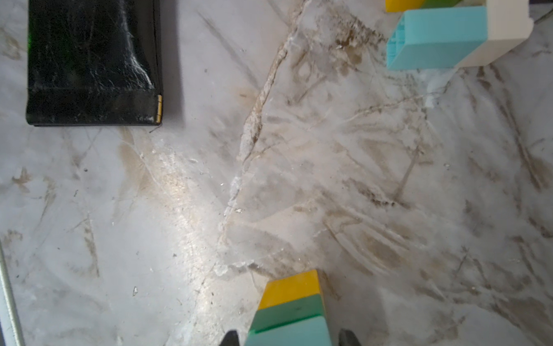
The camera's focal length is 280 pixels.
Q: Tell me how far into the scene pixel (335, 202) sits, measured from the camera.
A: 16.4 cm
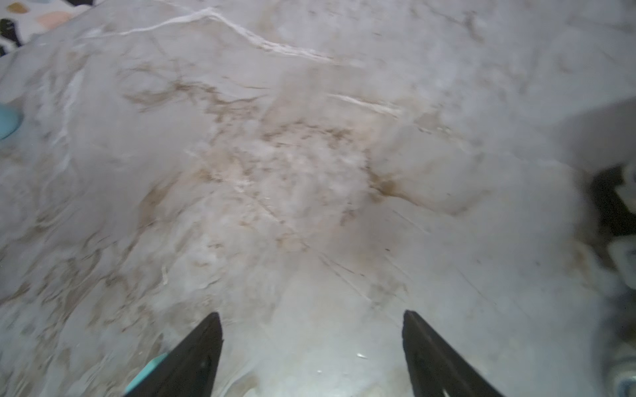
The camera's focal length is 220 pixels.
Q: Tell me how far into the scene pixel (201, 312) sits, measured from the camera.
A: 19.4 cm
